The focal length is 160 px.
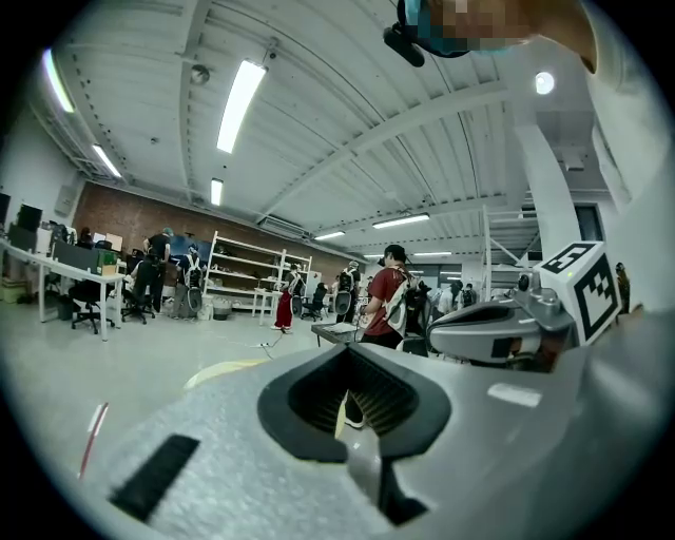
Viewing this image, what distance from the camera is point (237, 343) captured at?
2.147 m

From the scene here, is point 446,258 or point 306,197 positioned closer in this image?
point 306,197

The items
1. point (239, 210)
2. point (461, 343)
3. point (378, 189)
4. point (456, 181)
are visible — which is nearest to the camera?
point (461, 343)

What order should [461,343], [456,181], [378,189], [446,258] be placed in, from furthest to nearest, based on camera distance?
[446,258]
[378,189]
[456,181]
[461,343]

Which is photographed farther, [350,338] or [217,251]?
[217,251]

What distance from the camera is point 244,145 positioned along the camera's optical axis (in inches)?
70.43

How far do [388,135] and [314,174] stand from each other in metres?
1.248

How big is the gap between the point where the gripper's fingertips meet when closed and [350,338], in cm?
157.0

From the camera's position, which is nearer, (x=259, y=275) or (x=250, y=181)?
(x=250, y=181)

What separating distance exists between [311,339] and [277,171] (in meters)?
3.297

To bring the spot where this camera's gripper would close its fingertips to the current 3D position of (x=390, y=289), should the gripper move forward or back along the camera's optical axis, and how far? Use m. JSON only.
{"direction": "forward", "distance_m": 1.032}

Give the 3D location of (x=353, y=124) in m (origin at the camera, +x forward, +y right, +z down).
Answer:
(1.462, 0.117, -1.642)

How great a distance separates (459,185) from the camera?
6.642 ft

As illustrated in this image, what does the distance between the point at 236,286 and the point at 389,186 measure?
4.564 meters

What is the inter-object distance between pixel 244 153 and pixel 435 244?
5290 millimetres

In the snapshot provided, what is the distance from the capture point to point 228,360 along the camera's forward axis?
1.624 m

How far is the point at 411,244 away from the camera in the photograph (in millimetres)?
5039

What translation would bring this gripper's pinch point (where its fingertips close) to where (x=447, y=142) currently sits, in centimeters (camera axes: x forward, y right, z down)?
(128.6, 123.0, -154.1)

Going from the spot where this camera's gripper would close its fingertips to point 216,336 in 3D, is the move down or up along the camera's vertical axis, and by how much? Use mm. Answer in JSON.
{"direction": "down", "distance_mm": 1113}

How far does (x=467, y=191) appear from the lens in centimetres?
209.4

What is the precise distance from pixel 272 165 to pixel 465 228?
442.5cm

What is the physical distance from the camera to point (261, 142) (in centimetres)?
177.8

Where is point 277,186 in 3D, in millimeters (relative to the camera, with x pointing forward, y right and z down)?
(2888, -1333, -1657)

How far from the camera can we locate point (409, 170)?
2.040 m

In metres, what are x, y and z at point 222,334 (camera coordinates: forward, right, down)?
(2.260, -2.124, 1.179)

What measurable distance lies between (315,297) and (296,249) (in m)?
1.920

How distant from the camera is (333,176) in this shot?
248.2 cm
